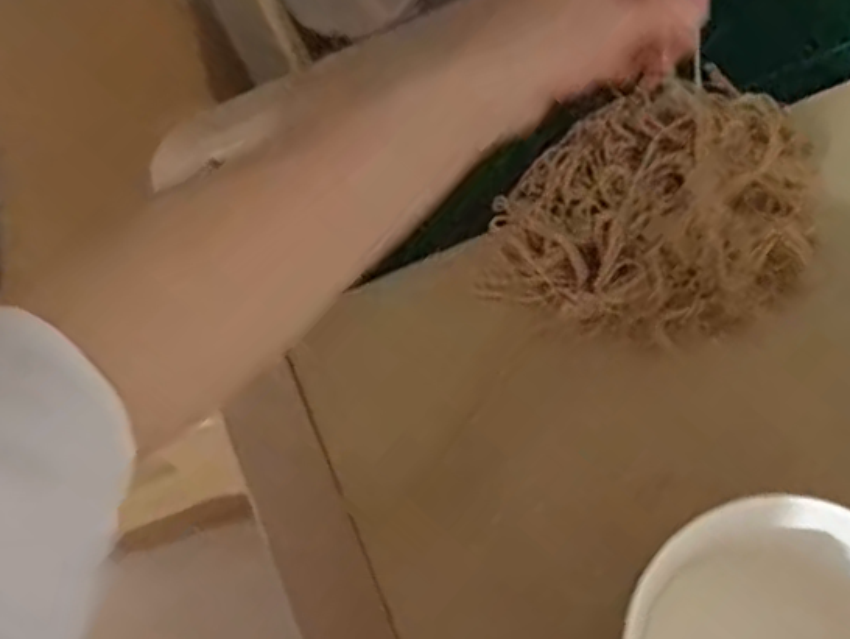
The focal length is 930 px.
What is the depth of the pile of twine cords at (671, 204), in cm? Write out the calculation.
Edges: (495, 204), (817, 204)
True span ≈ 21.7 cm
Span in the image = 817 − 495 = 322 px
Depth = focal length × true span ÷ span in the image = 930 × 21.7 ÷ 322 = 62.7 cm
